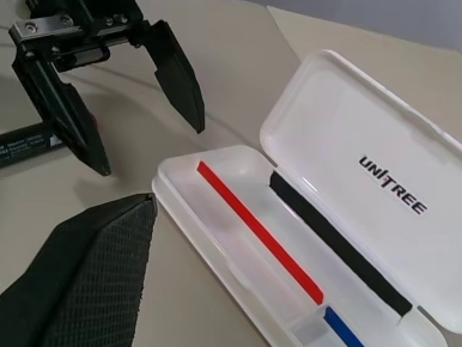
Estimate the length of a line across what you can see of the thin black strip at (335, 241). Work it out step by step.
Real size ≈ 13.2 cm
Edges: (271, 177), (407, 313)
Size in pixels = √((407 - 271)² + (313 - 177)²) = 192 px
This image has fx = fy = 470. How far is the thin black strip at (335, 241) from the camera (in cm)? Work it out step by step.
Depth = focal length · real size / size in pixels = 470 · 13.2 / 192 = 32.3 cm
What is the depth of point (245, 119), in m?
0.416
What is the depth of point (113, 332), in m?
0.076
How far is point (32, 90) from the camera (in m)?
0.257
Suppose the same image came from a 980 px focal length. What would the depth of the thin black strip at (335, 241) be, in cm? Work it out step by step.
Depth = focal length · real size / size in pixels = 980 · 13.2 / 192 = 67.4 cm
